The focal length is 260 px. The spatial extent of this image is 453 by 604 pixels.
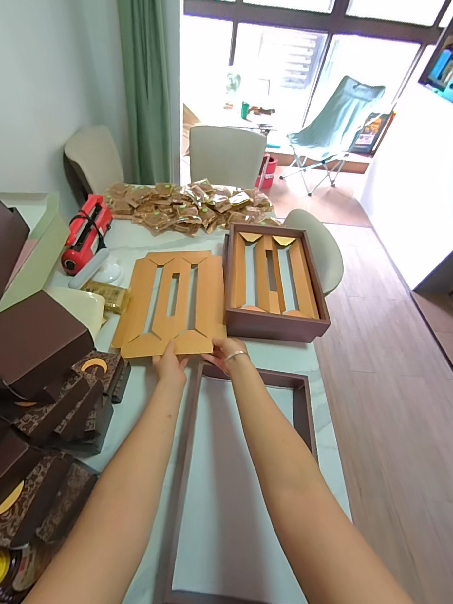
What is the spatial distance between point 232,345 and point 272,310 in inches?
6.60

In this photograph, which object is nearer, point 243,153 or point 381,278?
point 243,153

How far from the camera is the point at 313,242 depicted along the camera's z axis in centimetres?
92.3

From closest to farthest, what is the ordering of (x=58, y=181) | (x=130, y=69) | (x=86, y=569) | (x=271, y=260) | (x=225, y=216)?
(x=86, y=569) < (x=271, y=260) < (x=225, y=216) < (x=58, y=181) < (x=130, y=69)

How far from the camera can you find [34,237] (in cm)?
58.3

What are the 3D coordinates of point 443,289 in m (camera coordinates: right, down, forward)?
(1.513, -0.085, 1.962)

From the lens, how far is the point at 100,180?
1301 millimetres

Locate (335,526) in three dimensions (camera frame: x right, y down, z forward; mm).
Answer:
(116, 242, 288)

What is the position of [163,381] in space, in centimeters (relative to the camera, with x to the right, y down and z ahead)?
(-12.8, 16.0, 51.5)

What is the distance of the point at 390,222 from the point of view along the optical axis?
7.836 ft

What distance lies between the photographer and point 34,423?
29.4cm

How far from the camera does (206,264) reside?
32.82 inches

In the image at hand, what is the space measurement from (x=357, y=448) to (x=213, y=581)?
3.576 ft

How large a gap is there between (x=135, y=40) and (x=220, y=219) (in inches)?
41.27

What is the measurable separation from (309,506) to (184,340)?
0.40 m

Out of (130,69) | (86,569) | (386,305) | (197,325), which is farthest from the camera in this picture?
(386,305)

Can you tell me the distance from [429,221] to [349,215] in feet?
2.10

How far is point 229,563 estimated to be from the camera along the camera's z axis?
17.15 inches

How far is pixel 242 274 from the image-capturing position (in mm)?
751

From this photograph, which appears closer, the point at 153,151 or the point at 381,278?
the point at 153,151

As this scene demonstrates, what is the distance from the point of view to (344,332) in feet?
5.46

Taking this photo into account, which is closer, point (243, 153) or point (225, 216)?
point (225, 216)

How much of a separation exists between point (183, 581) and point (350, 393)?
1.24m
